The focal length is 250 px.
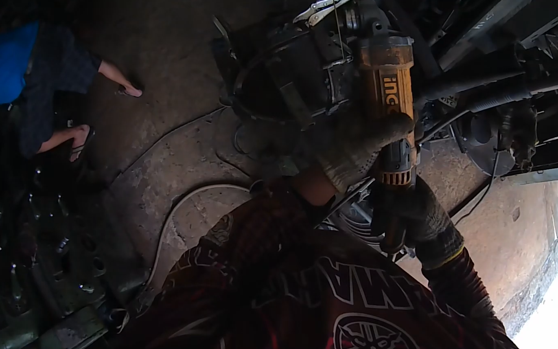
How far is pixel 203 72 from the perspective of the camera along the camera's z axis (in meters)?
1.654

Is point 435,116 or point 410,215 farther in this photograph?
point 435,116

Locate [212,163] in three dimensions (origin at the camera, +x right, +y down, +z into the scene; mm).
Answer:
(-395, -70, 1458)

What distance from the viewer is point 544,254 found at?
4.580ft

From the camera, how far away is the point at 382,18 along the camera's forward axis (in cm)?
23.0

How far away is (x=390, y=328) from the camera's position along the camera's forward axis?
0.193 m

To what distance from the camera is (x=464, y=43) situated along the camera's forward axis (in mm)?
464

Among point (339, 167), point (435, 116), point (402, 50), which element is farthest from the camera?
point (435, 116)

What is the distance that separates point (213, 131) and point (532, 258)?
300.4 cm

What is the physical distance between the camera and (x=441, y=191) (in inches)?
51.14

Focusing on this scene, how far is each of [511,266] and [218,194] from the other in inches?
94.64

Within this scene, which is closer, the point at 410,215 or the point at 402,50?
the point at 402,50

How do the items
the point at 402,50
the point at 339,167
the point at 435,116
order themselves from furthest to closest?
the point at 435,116 → the point at 339,167 → the point at 402,50

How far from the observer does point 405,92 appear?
0.255 meters

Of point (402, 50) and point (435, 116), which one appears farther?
point (435, 116)

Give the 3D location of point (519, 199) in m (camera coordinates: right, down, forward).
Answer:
(1.863, 0.157, 1.276)

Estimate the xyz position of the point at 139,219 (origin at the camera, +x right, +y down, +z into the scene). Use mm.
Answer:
(-952, 275, 1482)

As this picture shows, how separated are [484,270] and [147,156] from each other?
8.506 feet

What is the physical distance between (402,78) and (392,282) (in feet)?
0.828

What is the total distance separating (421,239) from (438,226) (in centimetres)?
3.2

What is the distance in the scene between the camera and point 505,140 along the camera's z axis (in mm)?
380

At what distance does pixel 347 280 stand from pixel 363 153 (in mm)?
149

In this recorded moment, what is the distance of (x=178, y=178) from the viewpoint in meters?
1.472
